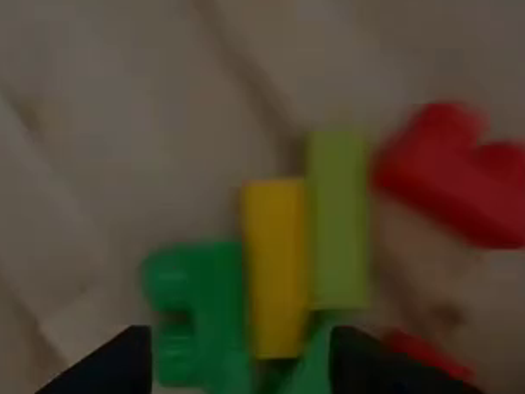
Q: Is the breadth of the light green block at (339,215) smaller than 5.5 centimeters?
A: Yep.
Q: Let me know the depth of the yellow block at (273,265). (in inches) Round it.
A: 9 inches.
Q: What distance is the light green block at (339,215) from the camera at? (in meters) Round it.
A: 0.23 meters.
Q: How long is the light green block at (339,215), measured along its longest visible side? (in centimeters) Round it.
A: 7 centimeters.
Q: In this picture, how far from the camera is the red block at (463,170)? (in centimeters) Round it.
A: 21 centimeters.
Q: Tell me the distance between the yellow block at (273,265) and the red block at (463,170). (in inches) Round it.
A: 3 inches.
